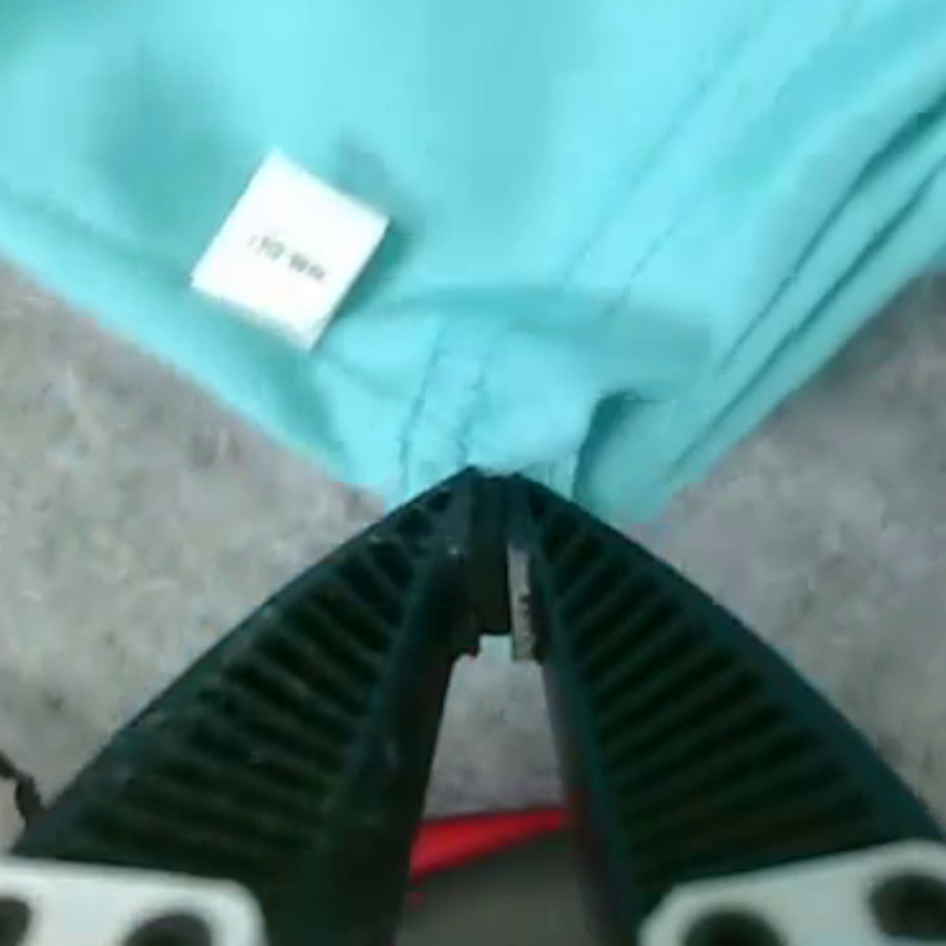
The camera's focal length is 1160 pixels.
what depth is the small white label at 6.0in.
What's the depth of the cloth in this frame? 5.2in.
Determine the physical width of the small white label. 0.7in.
